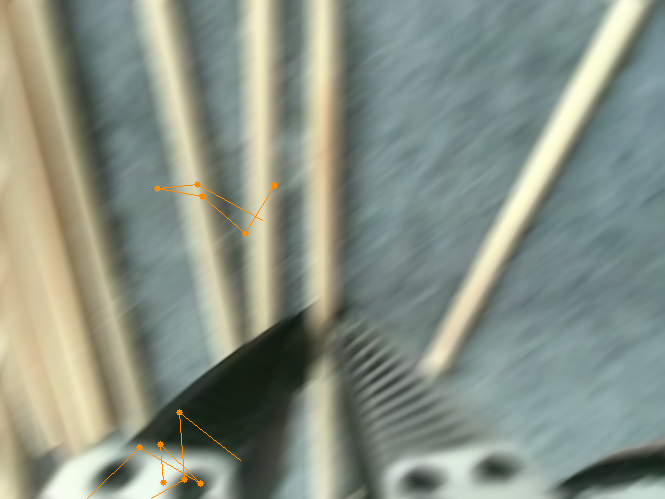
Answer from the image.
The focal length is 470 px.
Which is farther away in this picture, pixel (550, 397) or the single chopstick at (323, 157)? Pixel (550, 397)
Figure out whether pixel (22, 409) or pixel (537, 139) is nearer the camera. Pixel (537, 139)
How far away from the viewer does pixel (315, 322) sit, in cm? 11.8cm
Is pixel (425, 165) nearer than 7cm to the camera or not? No
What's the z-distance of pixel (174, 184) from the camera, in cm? 10.7cm
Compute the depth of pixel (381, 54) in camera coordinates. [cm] 9.3cm
